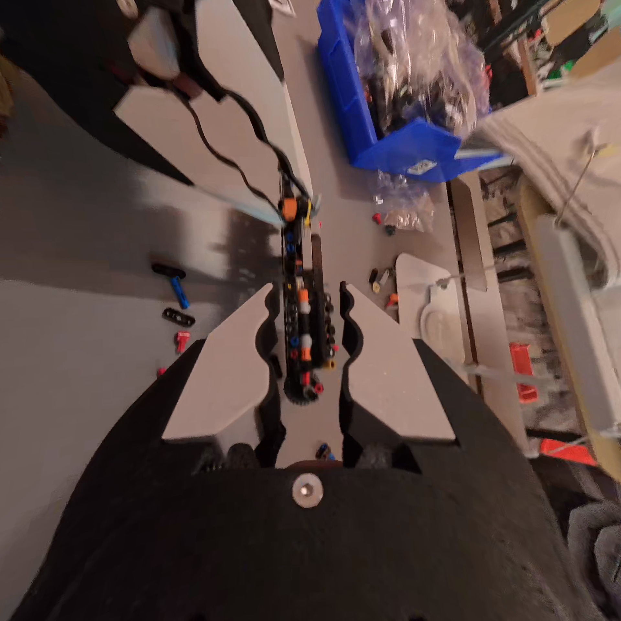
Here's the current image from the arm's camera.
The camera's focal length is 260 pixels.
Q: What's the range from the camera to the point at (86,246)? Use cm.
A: 17.9
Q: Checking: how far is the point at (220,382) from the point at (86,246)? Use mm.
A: 176
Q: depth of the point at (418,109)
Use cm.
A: 30.8
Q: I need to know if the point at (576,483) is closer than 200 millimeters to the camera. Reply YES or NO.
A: NO
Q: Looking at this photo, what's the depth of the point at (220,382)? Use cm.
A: 7.6
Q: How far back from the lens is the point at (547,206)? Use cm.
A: 25.1
